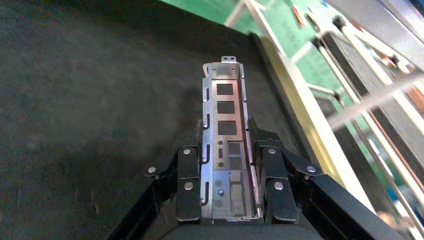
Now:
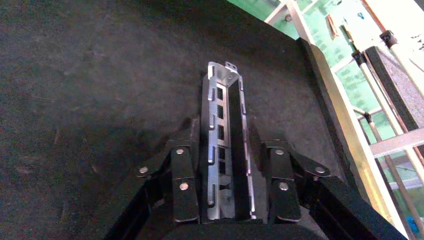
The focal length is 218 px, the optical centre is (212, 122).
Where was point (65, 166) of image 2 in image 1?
[67, 178]
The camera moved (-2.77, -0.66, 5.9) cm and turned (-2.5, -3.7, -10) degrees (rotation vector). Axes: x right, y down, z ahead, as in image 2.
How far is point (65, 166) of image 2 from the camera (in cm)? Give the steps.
Match in image 1: (67, 178)
Lens distortion: small
Corrected for the turn = (67, 178) rotated by (2.5, 3.7, 10) degrees = (81, 142)
Parallax in y = 142 − 166 = -24 px
Pixels from centre = 142 − 122 = 20 px
Depth = (focal length × move down − pixels from centre × move ahead) / parallax = (218 × (-0.66) − 20 × 5.9) / (-24) = (-143.88 − 118) / (-24) = -261.88 / (-24) = 10.9 cm
